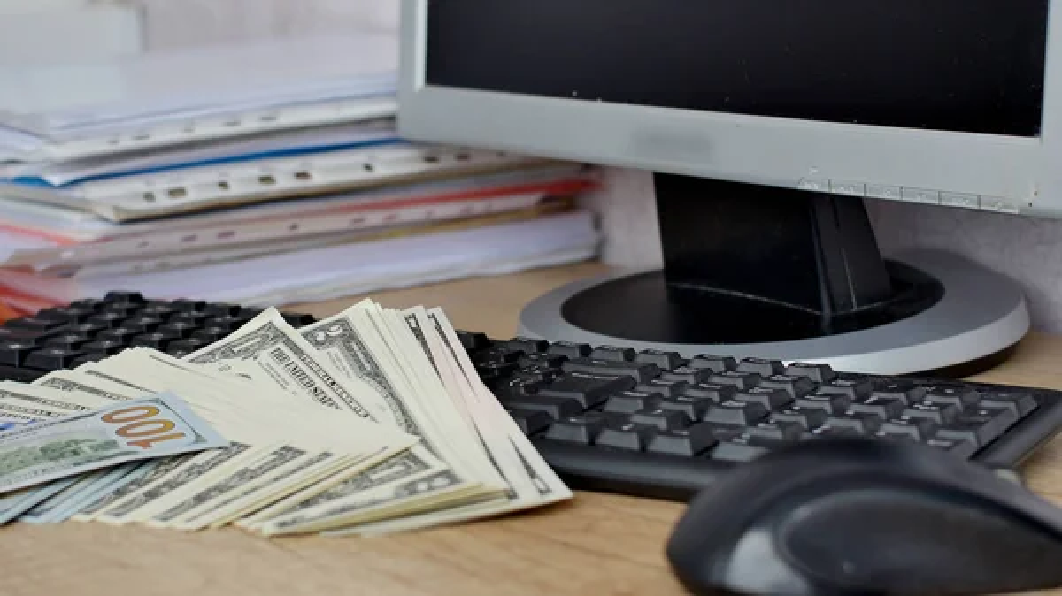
Out of the keyboard key located at column 611, row 368 and the round monitor base, the one that is bigger in person is the round monitor base.
The keyboard key located at column 611, row 368 lies at a distance from the us dollar bill located at column 354, row 485 of about 13.4 cm.
